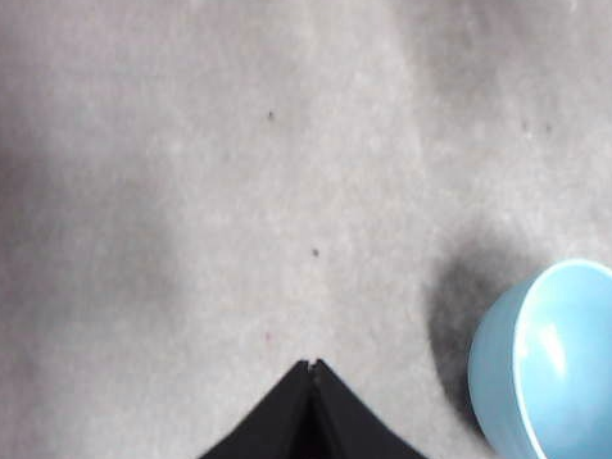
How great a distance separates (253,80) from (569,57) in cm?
26.8

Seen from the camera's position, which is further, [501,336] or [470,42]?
[470,42]

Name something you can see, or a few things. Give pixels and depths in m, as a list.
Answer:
- bowl (575, 383): 0.335 m

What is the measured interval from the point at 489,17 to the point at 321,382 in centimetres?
35.7

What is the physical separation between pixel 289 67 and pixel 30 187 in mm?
143

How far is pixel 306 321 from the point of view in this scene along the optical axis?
0.888 feet

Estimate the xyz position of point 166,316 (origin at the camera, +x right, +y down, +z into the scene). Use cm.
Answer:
(-5.8, 3.6, 23.9)

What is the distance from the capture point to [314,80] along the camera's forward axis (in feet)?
1.026

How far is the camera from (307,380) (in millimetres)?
117

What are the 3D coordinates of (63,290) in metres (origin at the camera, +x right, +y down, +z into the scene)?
(-0.093, 0.023, 0.223)

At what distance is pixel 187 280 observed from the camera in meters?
0.248

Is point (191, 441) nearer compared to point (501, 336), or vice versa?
point (191, 441)

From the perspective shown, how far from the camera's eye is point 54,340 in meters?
0.217

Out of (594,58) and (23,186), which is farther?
(594,58)

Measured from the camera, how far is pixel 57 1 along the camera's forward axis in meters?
0.255

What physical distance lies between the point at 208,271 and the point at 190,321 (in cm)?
2.4

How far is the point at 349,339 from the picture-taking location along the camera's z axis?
280 millimetres

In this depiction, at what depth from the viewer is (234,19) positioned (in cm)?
29.7
